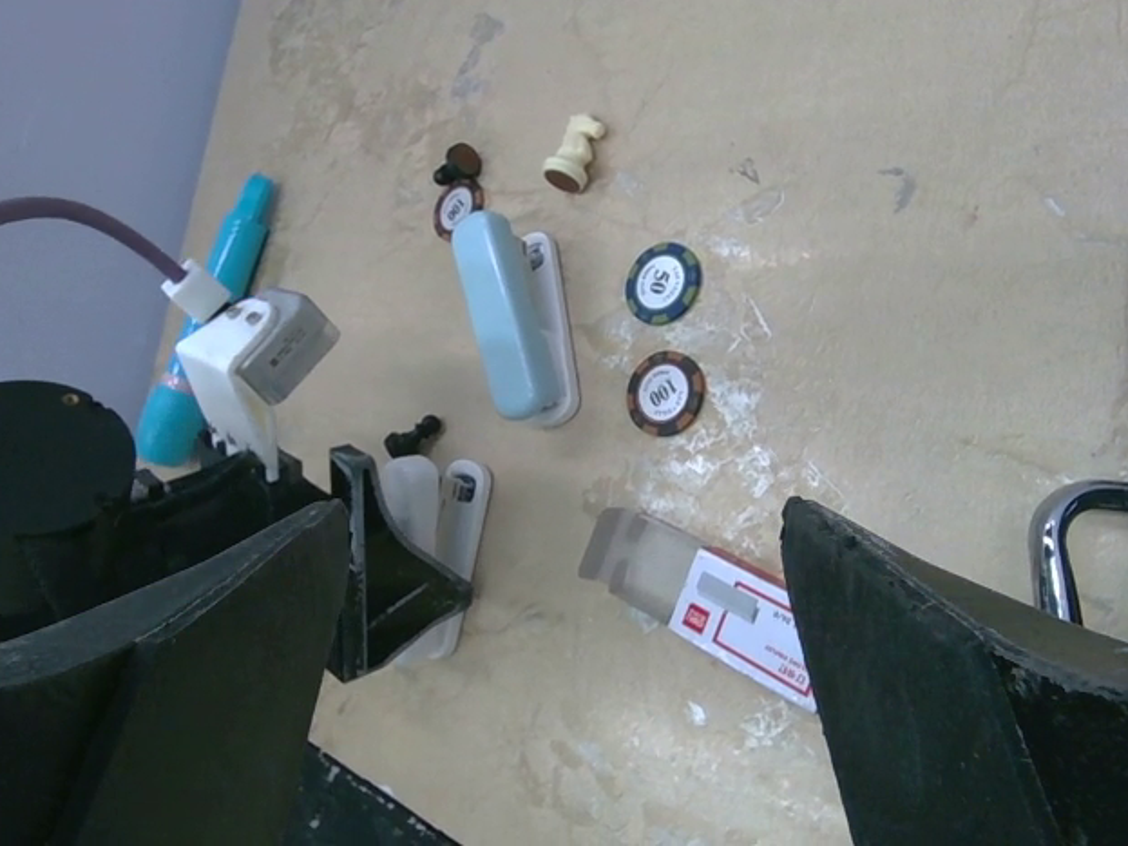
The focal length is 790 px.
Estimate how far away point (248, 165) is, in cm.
65.5
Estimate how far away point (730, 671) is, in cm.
32.2
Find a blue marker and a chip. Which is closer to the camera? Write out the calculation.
Blue marker: at (171, 421), depth: about 59.4 cm
Chip: at (667, 388), depth: about 36.0 cm
Comparison: 36.0 < 59.4
Answer: chip
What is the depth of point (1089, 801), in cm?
6.4
